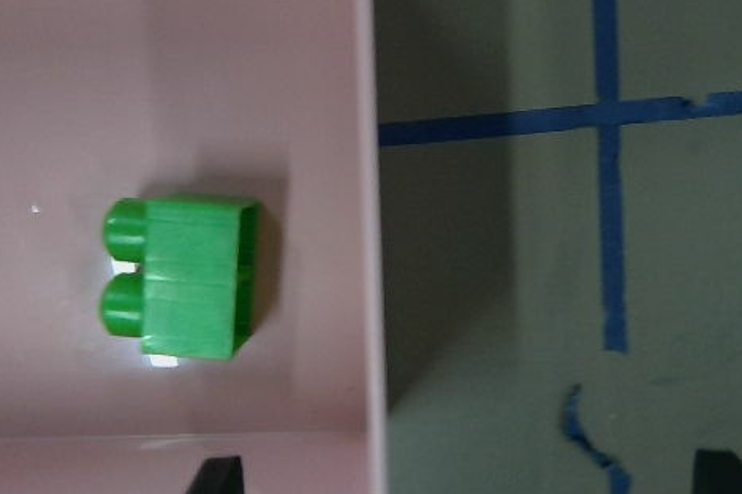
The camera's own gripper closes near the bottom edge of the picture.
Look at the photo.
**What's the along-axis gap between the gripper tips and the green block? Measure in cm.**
13.6 centimeters

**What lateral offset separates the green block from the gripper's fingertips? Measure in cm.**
10.1 centimeters left

